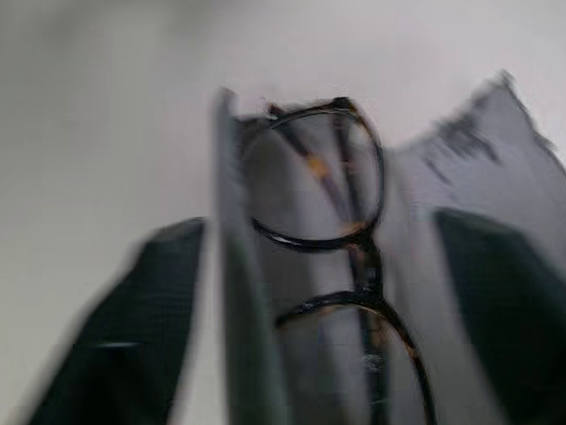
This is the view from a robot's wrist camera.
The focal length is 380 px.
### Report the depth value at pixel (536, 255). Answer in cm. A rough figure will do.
7 cm

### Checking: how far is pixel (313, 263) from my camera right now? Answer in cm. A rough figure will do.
13 cm

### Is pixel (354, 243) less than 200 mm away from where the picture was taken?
Yes

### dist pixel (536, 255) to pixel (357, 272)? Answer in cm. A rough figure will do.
7 cm

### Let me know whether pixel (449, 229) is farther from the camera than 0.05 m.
Yes

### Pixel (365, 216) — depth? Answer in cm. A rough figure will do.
14 cm

